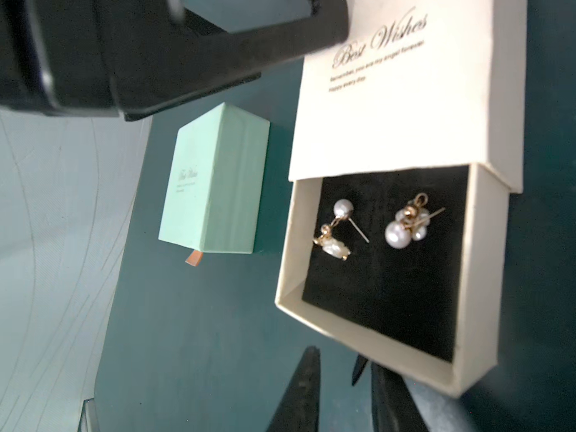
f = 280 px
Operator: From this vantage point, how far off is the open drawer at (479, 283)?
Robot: Around 6.8 cm
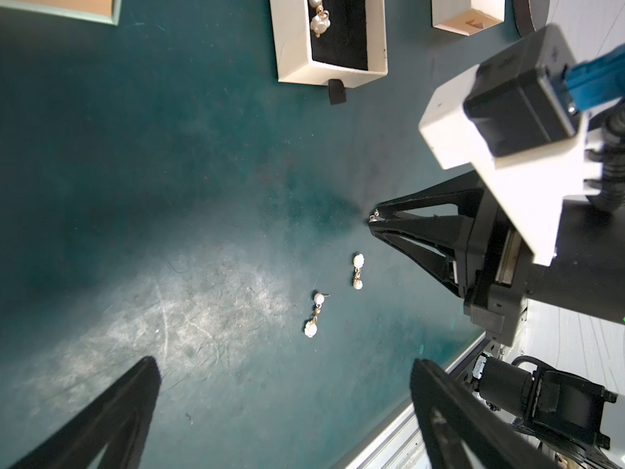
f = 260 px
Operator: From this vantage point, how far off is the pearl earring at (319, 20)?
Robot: Around 15.3 cm
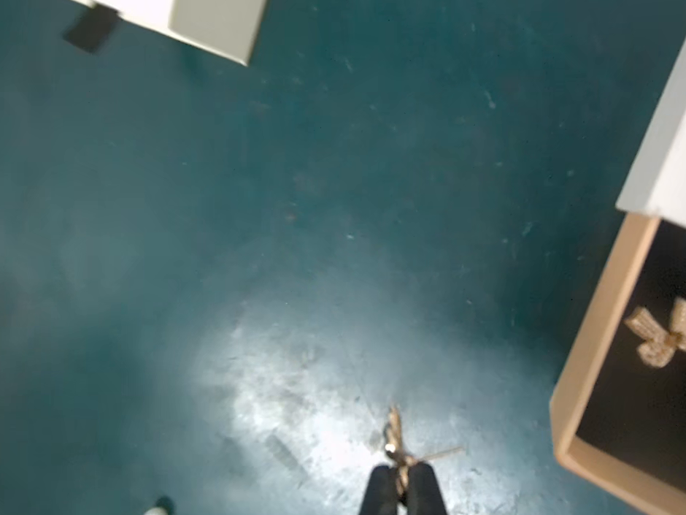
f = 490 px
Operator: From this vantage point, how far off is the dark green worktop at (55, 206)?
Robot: Around 19.3 cm
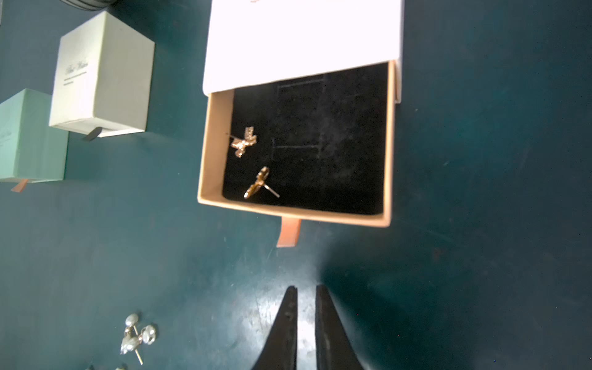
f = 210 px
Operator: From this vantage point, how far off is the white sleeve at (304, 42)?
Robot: Around 8.7 cm
